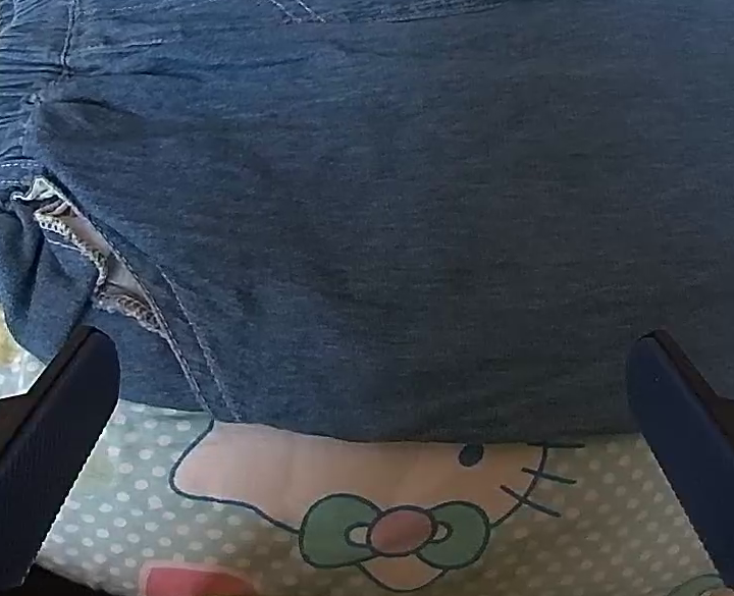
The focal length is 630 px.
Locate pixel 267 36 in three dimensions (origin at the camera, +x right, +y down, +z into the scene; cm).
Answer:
(-3.9, -9.9, 22.1)

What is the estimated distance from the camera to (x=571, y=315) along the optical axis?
0.577 feet

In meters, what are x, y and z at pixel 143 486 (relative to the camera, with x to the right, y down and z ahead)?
(-0.062, 0.056, 0.165)

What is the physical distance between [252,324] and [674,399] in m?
0.105

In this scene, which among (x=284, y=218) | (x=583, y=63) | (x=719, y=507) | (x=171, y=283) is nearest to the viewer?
(x=719, y=507)

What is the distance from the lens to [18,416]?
0.083 m

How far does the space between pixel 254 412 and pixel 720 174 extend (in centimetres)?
17.5

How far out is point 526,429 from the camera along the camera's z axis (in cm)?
16.5

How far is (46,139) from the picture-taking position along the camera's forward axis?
0.172m

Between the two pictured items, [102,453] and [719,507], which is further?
[102,453]

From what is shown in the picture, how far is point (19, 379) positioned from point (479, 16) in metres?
0.215

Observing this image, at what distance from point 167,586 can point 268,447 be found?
54 millimetres

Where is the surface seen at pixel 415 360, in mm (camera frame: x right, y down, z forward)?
(13, 17, 167)

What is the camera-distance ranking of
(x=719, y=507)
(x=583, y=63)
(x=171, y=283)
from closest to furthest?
1. (x=719, y=507)
2. (x=171, y=283)
3. (x=583, y=63)

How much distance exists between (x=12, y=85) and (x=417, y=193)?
6.12 inches

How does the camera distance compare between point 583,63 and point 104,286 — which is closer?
point 104,286

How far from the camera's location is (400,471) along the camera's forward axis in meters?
0.169

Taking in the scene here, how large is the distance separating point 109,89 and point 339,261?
0.358 ft

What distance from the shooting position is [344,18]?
0.746 ft

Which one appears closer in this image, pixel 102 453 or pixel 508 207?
pixel 102 453

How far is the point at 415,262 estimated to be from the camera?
18.0 centimetres

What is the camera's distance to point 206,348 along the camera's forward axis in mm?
159

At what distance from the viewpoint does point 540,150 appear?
0.202m
